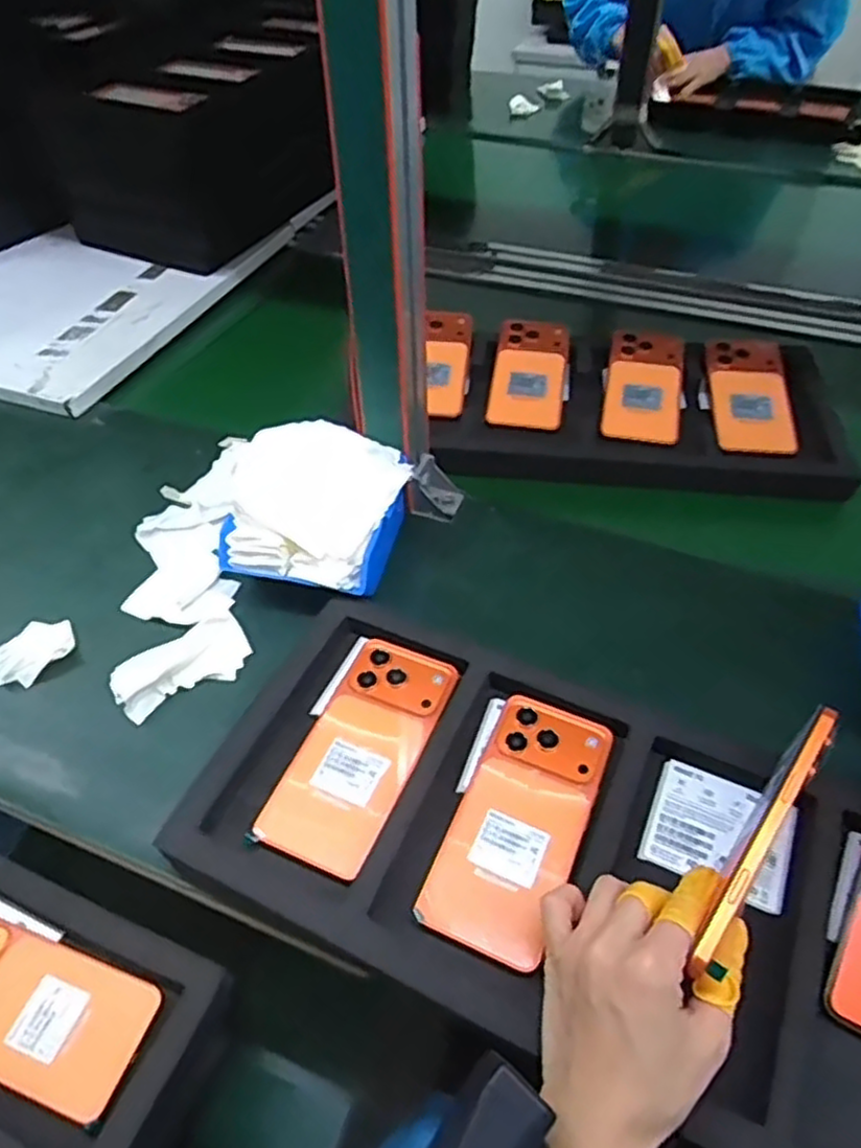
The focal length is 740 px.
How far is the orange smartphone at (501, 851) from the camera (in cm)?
46.3
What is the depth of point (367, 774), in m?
0.494
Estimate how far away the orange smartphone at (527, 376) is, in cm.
80.0
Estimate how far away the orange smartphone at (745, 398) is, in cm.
76.0
